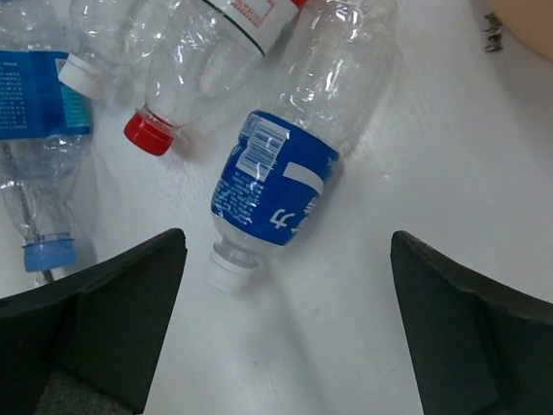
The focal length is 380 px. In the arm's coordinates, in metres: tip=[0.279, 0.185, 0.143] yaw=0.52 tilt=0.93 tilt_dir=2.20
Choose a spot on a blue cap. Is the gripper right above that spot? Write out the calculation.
Blue cap: pixel (50, 255)
Going straight down, the gripper lands at: (319, 225)
Offset right in the image ≈ -0.193 m
Offset up in the image ≈ -0.022 m
Image right, in the arm's axes = (cos(yaw), sin(yaw)) = (cos(0.52), sin(0.52)) = (0.868, 0.497)
Image up, in the arm's axes = (-sin(yaw), cos(yaw)) = (-0.497, 0.868)
Move = offset right * image right + offset up * image up = -0.193 * (0.868, 0.497) + (-0.022) * (-0.497, 0.868) = (-0.157, -0.115) m
Target = tip + move = (0.279, 0.185) + (-0.157, -0.115) = (0.122, 0.070) m
Distance to move = sqrt((-0.157)^2 + (-0.115)^2) = 0.195 m
Lined up (within 0.02 m)? 0.195 >= 0.02, so no
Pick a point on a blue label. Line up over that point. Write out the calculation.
Blue label: pixel (278, 170)
Going straight down, the gripper lands at: (319, 225)
Offset right in the image ≈ -0.017 m
Offset up in the image ≈ 0.034 m
Image right, in the arm's axes = (cos(yaw), sin(yaw)) = (cos(0.52), sin(0.52)) = (0.868, 0.497)
Image up, in the arm's axes = (-sin(yaw), cos(yaw)) = (-0.497, 0.868)
Move = offset right * image right + offset up * image up = -0.017 * (0.868, 0.497) + 0.034 * (-0.497, 0.868) = (-0.032, 0.021) m
Target = tip + move = (0.279, 0.185) + (-0.032, 0.021) = (0.247, 0.206) m
Distance to move = sqrt((-0.032)^2 + 0.021^2) = 0.038 m
Lined up before moving (within 0.02 m)? 0.038 >= 0.02, so no
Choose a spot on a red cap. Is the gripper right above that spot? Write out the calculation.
Red cap: pixel (149, 134)
Going straight down, the gripper lands at: (319, 225)
Offset right in the image ≈ -0.109 m
Offset up in the image ≈ 0.061 m
Image right, in the arm's axes = (cos(yaw), sin(yaw)) = (cos(0.52), sin(0.52)) = (0.868, 0.497)
Image up, in the arm's axes = (-sin(yaw), cos(yaw)) = (-0.497, 0.868)
Move = offset right * image right + offset up * image up = -0.109 * (0.868, 0.497) + 0.061 * (-0.497, 0.868) = (-0.125, -0.001) m
Target = tip + move = (0.279, 0.185) + (-0.125, -0.001) = (0.154, 0.184) m
Distance to move = sqrt((-0.125)^2 + (-0.001)^2) = 0.125 m
Lined up (within 0.02 m)? 0.125 >= 0.02, so no
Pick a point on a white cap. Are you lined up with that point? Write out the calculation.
White cap: pixel (84, 78)
Going straight down, the gripper lands at: (319, 225)
Offset right in the image ≈ -0.161 m
Offset up in the image ≈ 0.104 m
Image right, in the arm's axes = (cos(yaw), sin(yaw)) = (cos(0.52), sin(0.52)) = (0.868, 0.497)
Image up, in the arm's axes = (-sin(yaw), cos(yaw)) = (-0.497, 0.868)
Move = offset right * image right + offset up * image up = -0.161 * (0.868, 0.497) + 0.104 * (-0.497, 0.868) = (-0.191, 0.010) m
Target = tip + move = (0.279, 0.185) + (-0.191, 0.010) = (0.088, 0.195) m
Distance to move = sqrt((-0.191)^2 + 0.010^2) = 0.191 m
Lined up (within 0.02 m)? 0.191 >= 0.02, so no
